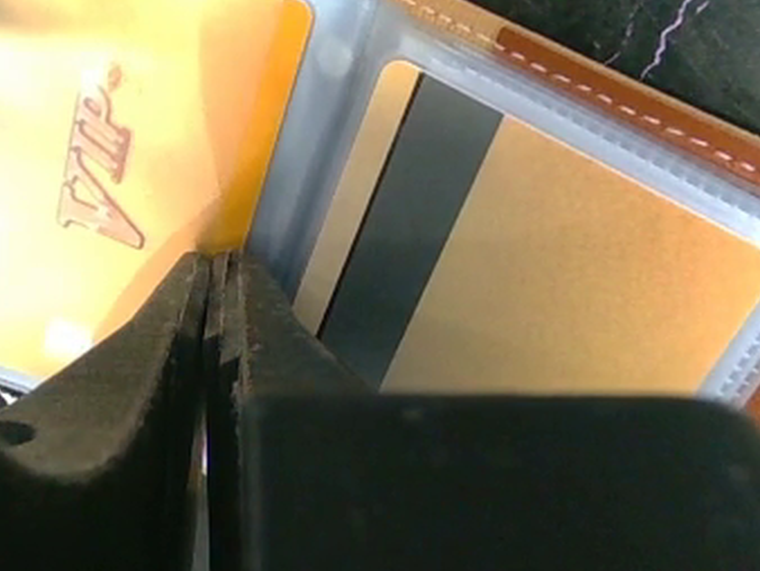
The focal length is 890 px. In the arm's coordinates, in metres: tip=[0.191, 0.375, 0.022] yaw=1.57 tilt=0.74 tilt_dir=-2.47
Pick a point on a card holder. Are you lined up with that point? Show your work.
Card holder: at (608, 239)
Where the gripper would land if lowered straight down: (236, 251)
Error right in the image ≈ 0.061 m
Error up in the image ≈ 0.019 m
Image right, in the arm's axes = (cos(yaw), sin(yaw)) = (cos(1.57), sin(1.57)) = (0.001, 1.000)
Image up, in the arm's axes = (-sin(yaw), cos(yaw)) = (-1.000, 0.001)
Move = error right × image right + error up × image up = 0.061 × (0.001, 1.000) + 0.019 × (-1.000, 0.001) = (-0.019, 0.061) m
Target = tip + move = (0.191, 0.375) + (-0.019, 0.061) = (0.172, 0.436) m
Distance to move = √((-0.019)² + 0.061²) = 0.064 m
Lined up (within 0.02 m)? 0.064 ≥ 0.02, so no
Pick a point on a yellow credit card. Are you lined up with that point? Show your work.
Yellow credit card: at (118, 75)
Where the gripper would land if lowered straight down: (236, 251)
Error right in the image ≈ -0.014 m
Error up in the image ≈ 0.032 m
Image right, in the arm's axes = (cos(yaw), sin(yaw)) = (cos(1.57), sin(1.57)) = (0.001, 1.000)
Image up, in the arm's axes = (-sin(yaw), cos(yaw)) = (-1.000, 0.001)
Move = error right × image right + error up × image up = -0.014 × (0.001, 1.000) + 0.032 × (-1.000, 0.001) = (-0.032, -0.014) m
Target = tip + move = (0.191, 0.375) + (-0.032, -0.014) = (0.159, 0.361) m
Distance to move = √((-0.032)² + (-0.014)²) = 0.035 m
Lined up (within 0.02 m)? 0.035 ≥ 0.02, so no
